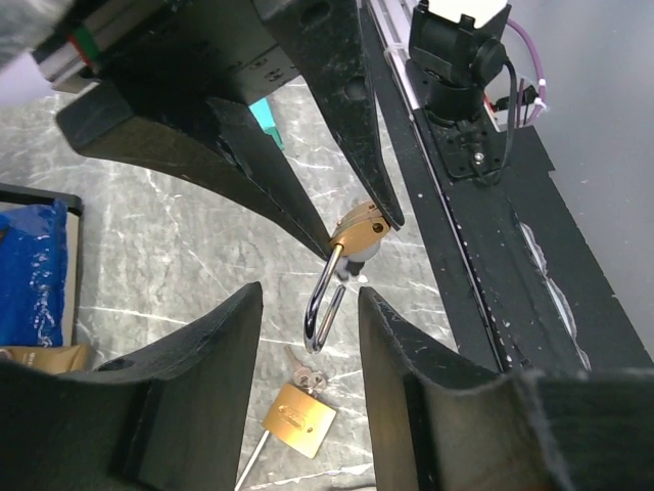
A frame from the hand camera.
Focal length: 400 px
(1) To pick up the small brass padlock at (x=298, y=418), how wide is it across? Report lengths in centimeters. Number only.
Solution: 5.5
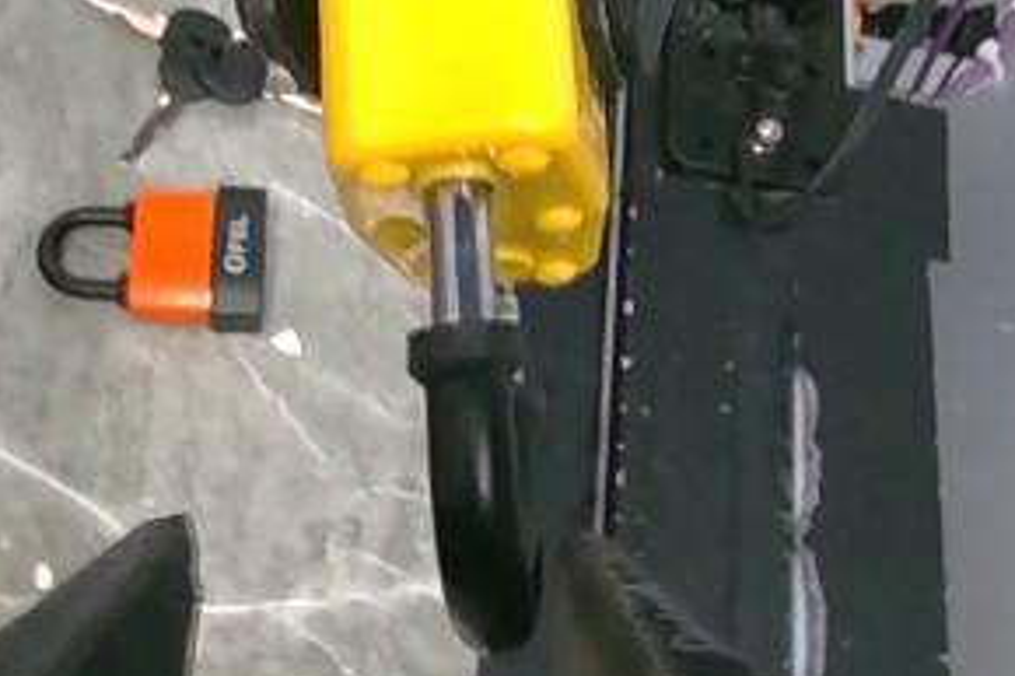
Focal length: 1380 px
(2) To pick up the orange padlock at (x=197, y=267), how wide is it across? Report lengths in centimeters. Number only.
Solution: 4.1
